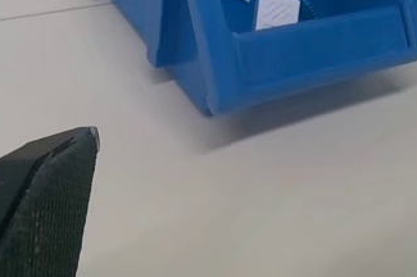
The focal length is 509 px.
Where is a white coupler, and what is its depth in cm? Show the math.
Position in the image: (275, 12)
Edge pixels: (256, 11), (298, 17)
Size in pixels = √((298 − 256)² + (17 − 11)²) = 42 px
True size ≈ 2.1 cm
Distance from the camera = focal length × true size ÷ size in pixels = 509 × 2.1 ÷ 42 = 25.5 cm
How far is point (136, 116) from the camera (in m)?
0.220
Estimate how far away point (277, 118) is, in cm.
23.3
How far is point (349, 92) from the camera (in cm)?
25.7
